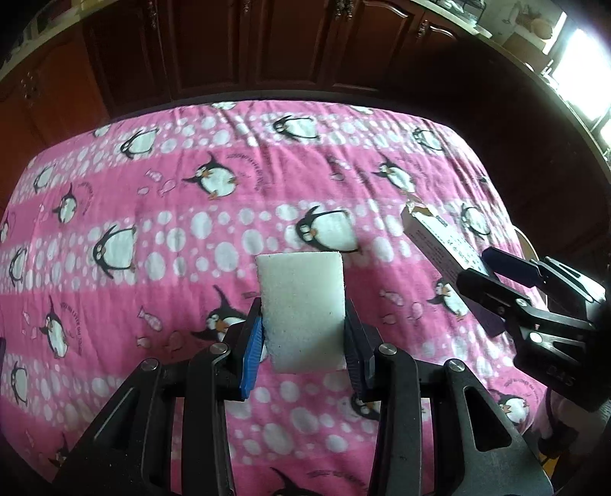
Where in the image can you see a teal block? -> teal block not visible
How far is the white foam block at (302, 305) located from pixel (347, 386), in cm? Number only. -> 9.3
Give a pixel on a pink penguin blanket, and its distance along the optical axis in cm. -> (153, 214), 17.9 centimeters
